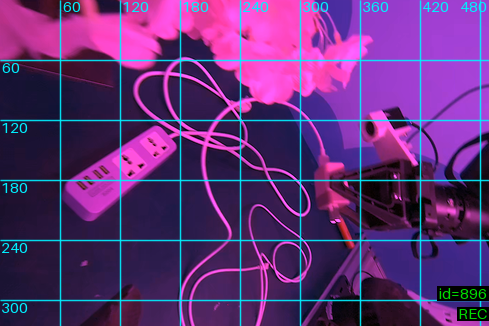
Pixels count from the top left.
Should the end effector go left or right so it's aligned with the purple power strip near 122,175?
left
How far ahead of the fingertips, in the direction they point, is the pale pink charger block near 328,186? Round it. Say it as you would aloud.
sixteen centimetres
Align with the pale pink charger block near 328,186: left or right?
right
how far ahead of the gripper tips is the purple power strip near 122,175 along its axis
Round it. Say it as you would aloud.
twenty centimetres
